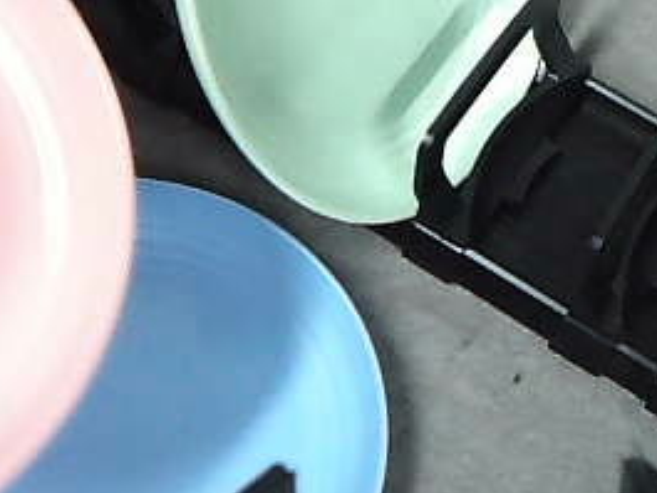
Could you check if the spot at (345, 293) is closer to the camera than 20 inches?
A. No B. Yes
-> B.
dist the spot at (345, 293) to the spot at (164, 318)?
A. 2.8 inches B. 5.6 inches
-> A.
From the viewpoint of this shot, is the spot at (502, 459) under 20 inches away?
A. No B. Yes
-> B.
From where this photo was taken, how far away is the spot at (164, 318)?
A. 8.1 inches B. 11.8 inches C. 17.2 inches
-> C.
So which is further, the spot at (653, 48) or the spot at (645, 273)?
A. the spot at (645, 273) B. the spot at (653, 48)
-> B.
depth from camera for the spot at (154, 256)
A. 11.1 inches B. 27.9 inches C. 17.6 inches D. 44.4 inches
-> C.
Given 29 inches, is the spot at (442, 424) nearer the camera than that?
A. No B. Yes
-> B.
